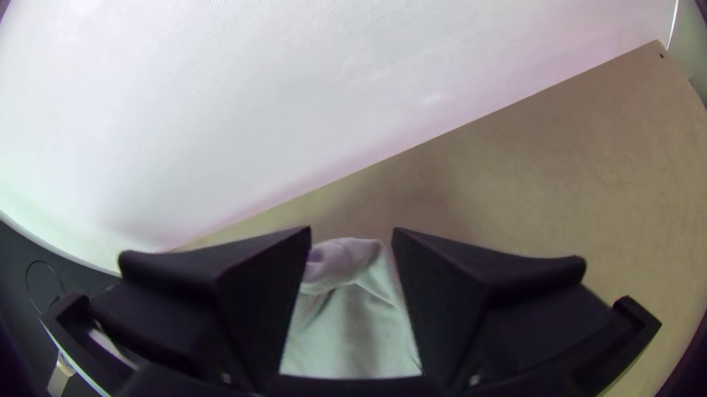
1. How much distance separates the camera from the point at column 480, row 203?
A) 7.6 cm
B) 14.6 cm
B)
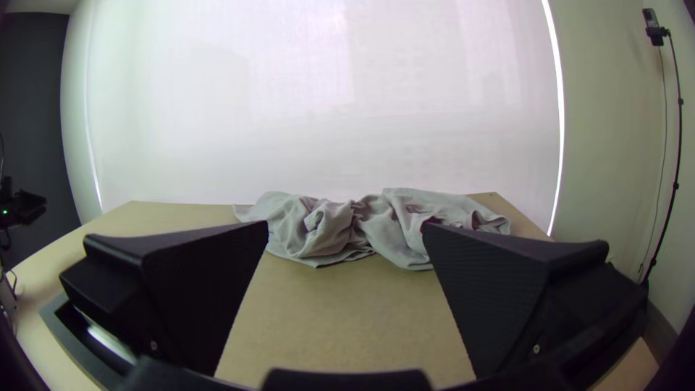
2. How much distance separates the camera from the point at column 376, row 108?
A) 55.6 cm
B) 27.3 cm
A)
